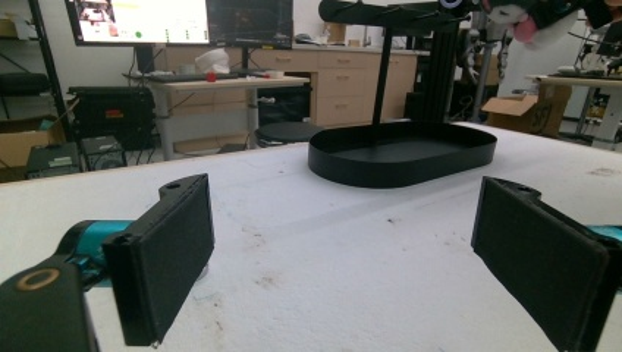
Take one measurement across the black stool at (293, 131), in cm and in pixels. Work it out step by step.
Real size: about 30.3 cm
Endpoints: (255, 137), (321, 128)
Size in pixels = sqrt((321 - 255)^2 + (137 - 128)^2) = 67 px
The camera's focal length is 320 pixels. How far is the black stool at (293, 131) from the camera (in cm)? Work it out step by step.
Depth = focal length * real size / size in pixels = 320 * 30.3 / 67 = 144.7 cm
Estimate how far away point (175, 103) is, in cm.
227.9
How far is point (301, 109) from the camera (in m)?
2.920
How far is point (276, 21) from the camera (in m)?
1.866
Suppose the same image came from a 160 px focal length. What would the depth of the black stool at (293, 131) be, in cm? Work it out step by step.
Depth = focal length * real size / size in pixels = 160 * 30.3 / 67 = 72.4 cm
